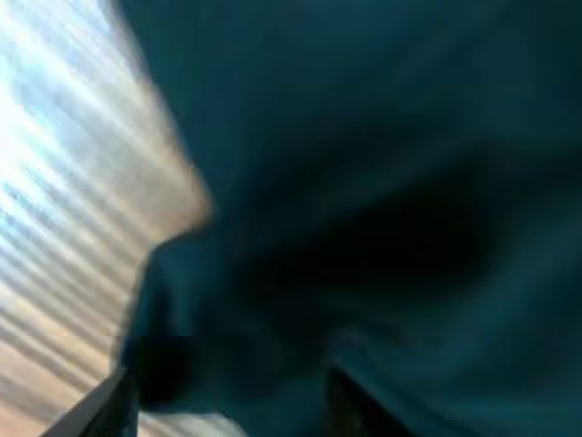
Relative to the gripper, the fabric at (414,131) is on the right.
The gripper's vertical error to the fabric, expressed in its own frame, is 0.048 meters up.
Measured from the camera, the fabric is 0.111 meters away.
